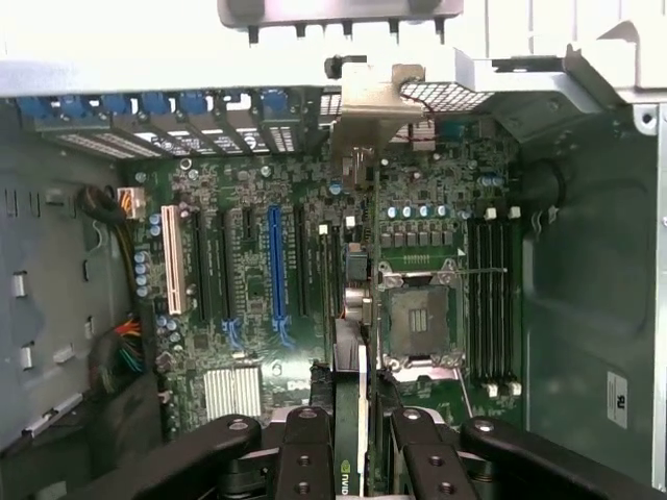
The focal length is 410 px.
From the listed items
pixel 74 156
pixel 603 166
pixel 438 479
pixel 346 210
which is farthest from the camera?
pixel 346 210

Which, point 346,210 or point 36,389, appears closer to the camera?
point 36,389

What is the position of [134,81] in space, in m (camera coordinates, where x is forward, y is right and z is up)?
(0.182, -0.088, 0.077)

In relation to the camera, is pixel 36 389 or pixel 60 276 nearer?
pixel 36 389

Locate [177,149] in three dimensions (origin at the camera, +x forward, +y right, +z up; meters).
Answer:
(0.298, -0.113, 0.077)

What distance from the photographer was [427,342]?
34.7cm

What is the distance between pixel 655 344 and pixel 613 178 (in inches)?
3.62

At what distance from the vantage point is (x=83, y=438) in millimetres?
227

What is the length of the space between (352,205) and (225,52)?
176 millimetres

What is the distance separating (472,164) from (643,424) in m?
0.212

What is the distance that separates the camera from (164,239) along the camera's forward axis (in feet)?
1.043

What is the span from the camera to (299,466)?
8.1 cm

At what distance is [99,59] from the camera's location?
17.9 cm

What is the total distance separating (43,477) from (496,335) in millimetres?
323

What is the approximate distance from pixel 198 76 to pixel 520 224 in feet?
0.902

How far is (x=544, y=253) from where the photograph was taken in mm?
319

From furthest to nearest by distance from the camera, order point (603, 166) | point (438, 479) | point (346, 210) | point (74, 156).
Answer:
point (346, 210) > point (74, 156) > point (603, 166) > point (438, 479)

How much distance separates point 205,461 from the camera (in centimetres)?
8.6

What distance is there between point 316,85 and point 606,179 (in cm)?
17.8

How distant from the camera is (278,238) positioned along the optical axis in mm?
329

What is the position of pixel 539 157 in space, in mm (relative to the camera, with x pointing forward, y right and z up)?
(311, 158, 74)

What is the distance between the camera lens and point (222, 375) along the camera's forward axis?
1.105 feet

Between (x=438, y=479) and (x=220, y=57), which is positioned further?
(x=220, y=57)
